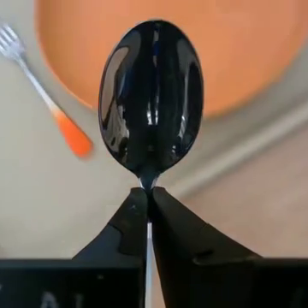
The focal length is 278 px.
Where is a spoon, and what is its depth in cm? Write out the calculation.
Position in the image: (151, 94)
Edges: (105, 144), (195, 54)
Span in pixels = √((195 − 105)² + (144 − 54)²) = 127 px
Actual span ≈ 5.0 cm
Distance from the camera = focal length × actual span ÷ span in pixels = 278 × 5.0 ÷ 127 = 10.9 cm
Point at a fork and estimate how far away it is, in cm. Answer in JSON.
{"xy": [30, 72], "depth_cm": 32.0}
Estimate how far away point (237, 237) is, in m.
0.255
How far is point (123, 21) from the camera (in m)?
0.299
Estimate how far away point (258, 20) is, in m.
0.265
